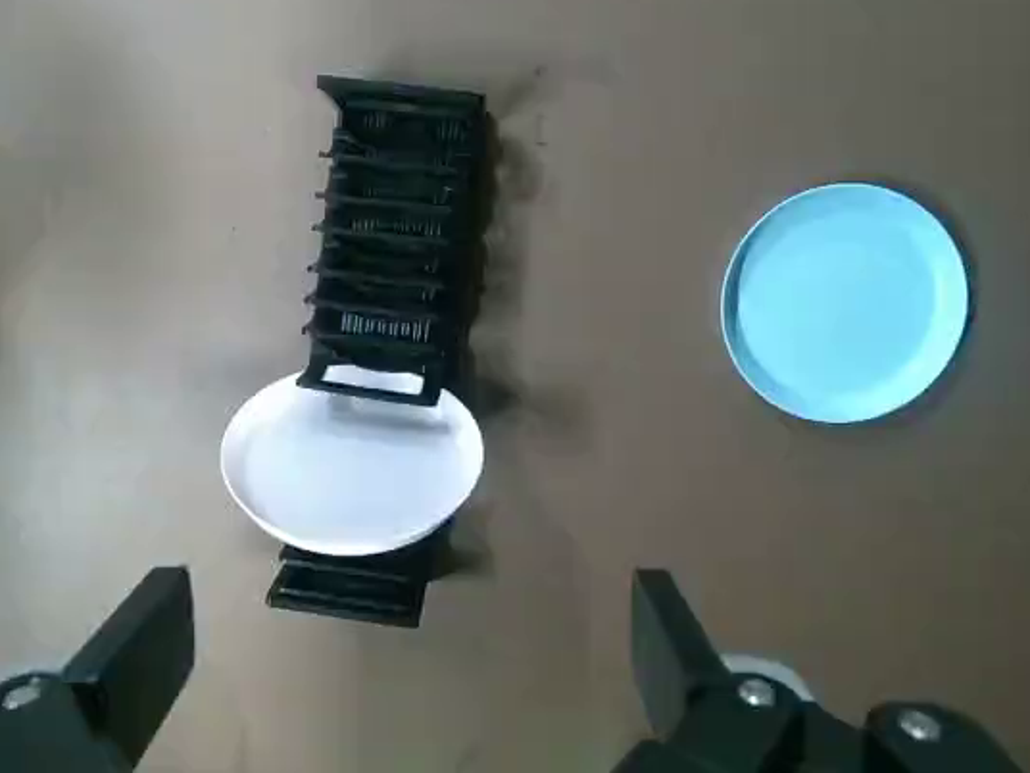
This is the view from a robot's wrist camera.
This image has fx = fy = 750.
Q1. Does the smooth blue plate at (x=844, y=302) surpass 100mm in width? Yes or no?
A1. Yes.

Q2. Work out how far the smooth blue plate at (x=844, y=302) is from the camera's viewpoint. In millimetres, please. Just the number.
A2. 585

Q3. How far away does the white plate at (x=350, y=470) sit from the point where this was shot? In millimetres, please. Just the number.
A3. 543

